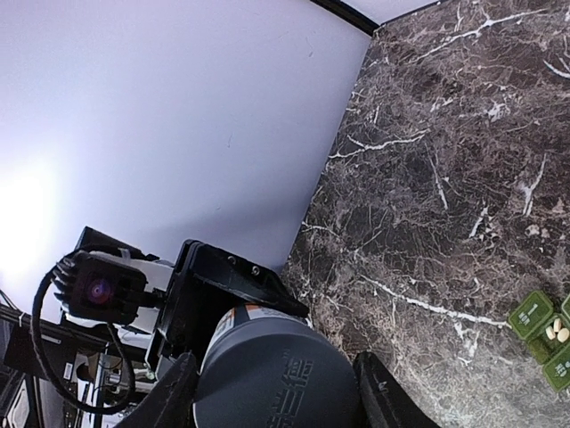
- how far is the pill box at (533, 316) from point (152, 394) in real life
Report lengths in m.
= 0.282
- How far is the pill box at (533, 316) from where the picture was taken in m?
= 0.186
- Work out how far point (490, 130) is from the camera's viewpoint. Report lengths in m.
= 0.301
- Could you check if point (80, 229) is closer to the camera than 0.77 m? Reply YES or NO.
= YES
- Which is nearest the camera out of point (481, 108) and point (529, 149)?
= point (529, 149)
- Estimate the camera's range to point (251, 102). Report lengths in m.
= 0.650
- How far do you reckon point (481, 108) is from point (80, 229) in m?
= 0.789
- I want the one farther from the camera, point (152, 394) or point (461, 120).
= point (461, 120)
